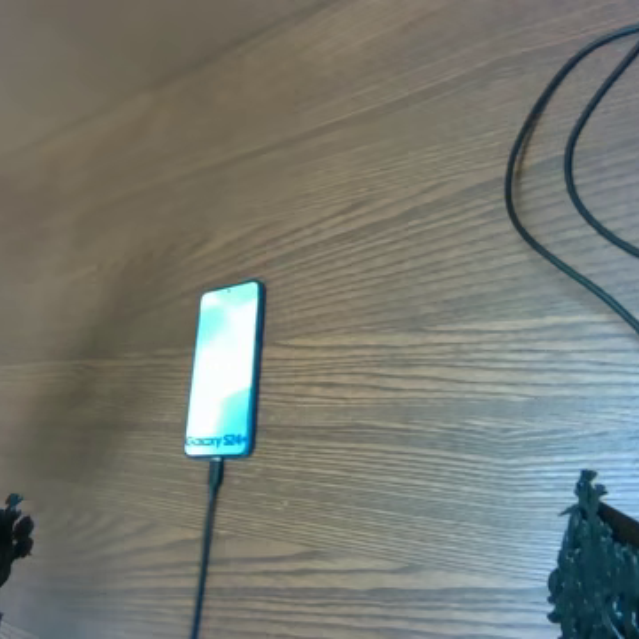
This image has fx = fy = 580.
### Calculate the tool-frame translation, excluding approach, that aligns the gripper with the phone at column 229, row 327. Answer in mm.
58 mm left, 158 mm down

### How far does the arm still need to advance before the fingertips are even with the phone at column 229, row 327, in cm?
40.7 cm

